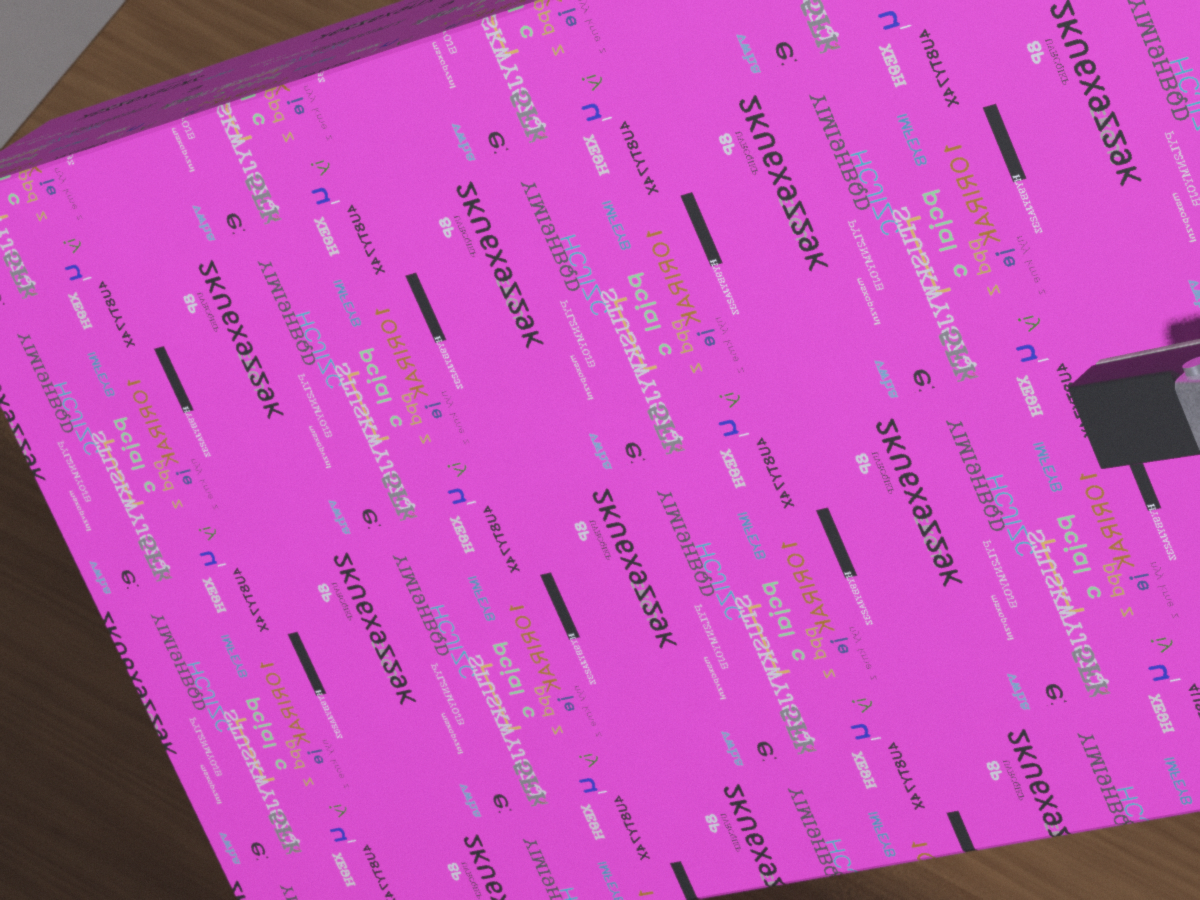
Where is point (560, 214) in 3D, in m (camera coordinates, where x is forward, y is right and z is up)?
(0.812, -0.008, 0.045)

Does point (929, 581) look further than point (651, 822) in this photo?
No

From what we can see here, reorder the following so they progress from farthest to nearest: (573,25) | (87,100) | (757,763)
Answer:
(87,100) → (757,763) → (573,25)

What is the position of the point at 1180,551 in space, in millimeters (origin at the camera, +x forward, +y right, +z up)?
(780, 106, -19)

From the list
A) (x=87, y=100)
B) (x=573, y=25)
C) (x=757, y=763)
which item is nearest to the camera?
(x=573, y=25)

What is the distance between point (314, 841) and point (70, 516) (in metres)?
0.09

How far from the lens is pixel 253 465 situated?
0.87 m

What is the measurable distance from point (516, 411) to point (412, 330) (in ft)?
0.09

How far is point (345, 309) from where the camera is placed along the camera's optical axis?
2.776 feet

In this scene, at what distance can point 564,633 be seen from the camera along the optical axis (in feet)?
2.81

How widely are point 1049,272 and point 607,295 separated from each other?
0.304 ft

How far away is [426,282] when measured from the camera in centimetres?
83.4

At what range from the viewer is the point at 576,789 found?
34.28 inches

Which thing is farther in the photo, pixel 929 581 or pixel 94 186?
pixel 94 186

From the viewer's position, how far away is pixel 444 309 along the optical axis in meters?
0.83

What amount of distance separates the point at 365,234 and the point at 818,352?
98 mm

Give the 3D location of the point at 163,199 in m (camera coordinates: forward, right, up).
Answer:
(0.856, -0.088, 0.050)

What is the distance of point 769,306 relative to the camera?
79.9 cm

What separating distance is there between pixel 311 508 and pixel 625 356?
8.8 centimetres

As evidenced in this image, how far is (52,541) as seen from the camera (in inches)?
45.18

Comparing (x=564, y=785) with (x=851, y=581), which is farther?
(x=564, y=785)

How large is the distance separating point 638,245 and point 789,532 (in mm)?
63

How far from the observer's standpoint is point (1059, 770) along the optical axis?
0.81m
